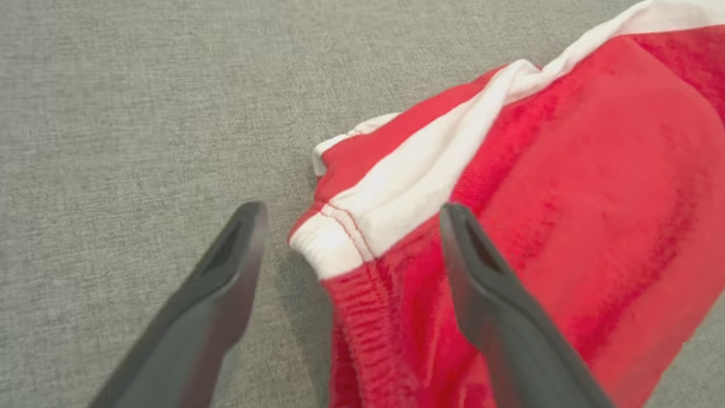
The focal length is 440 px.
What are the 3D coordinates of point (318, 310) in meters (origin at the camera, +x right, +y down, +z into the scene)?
(-0.016, 0.038, 0.155)

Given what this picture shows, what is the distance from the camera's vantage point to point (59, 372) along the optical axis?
0.406ft

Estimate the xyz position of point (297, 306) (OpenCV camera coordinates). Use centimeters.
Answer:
(-2.3, 3.6, 15.3)

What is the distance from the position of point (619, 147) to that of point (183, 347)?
0.583 feet

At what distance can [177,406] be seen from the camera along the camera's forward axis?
6.3 centimetres

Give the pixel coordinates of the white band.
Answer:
(394, 198)

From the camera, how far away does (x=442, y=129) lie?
14.4cm

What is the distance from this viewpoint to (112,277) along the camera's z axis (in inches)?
5.41

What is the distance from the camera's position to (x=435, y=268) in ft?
0.430

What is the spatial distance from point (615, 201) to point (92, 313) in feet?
0.605

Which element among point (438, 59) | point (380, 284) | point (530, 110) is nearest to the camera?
point (380, 284)

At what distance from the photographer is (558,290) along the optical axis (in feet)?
0.481

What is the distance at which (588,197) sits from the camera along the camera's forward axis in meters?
0.164

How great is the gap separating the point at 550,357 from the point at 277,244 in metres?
0.108

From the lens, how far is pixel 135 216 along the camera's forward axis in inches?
5.78

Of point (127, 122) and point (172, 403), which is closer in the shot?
point (172, 403)

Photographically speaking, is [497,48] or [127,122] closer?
[127,122]

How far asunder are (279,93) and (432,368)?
12.5 cm
